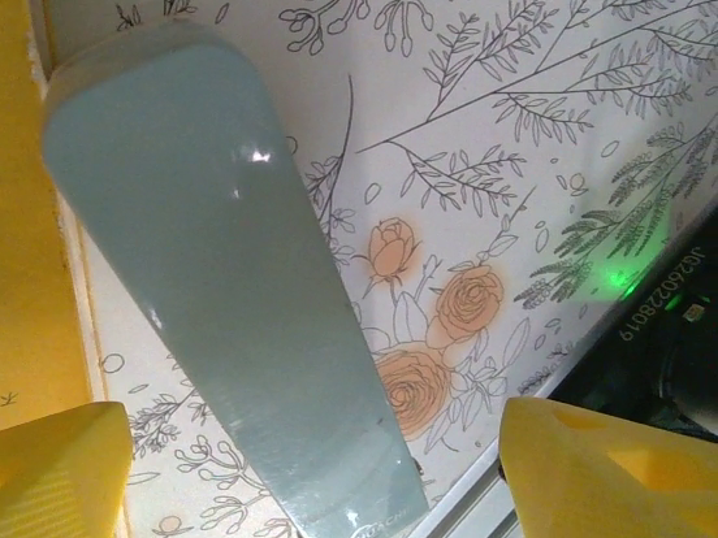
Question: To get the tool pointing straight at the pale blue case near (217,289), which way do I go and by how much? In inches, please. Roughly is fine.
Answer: I'd say 1 in left and 1 in up.

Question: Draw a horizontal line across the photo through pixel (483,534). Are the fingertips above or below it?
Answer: The fingertips appear above pixel (483,534) in the photo.

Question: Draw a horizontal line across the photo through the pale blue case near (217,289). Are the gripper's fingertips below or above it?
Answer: The gripper's fingertips appear below the pale blue case near (217,289) in the photo.

